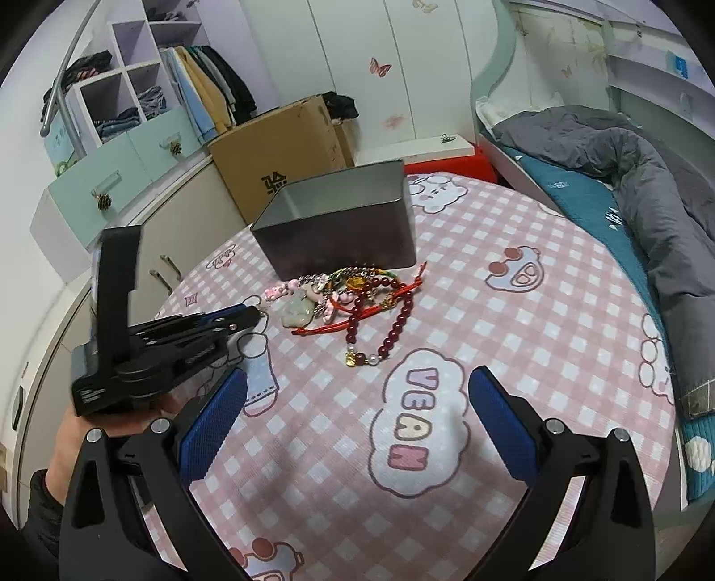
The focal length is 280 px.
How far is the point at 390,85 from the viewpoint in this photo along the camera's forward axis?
1.21 m

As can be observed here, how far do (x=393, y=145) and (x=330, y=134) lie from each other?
1.840 feet

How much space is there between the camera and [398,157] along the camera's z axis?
1.28m

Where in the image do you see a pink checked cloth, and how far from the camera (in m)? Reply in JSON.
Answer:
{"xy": [514, 286], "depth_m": 0.195}

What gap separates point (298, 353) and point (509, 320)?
0.16m

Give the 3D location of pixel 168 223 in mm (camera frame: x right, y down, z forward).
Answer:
(-597, -216, 710)

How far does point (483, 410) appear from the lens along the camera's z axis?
94 millimetres

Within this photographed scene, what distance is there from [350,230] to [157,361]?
0.574 ft

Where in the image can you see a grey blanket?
[635,170]

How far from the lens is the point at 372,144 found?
4.863ft

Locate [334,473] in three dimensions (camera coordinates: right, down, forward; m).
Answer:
(-0.013, 0.109, 0.138)

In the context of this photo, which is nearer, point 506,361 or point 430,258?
point 506,361

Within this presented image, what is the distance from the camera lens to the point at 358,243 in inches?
9.28

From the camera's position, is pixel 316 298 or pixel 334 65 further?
pixel 334 65

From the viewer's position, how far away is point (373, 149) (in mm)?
1467

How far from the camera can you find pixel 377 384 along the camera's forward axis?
0.575 ft

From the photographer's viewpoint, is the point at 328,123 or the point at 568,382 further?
the point at 328,123

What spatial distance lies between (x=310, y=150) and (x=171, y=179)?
55.1 centimetres

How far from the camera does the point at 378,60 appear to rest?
110.1 centimetres
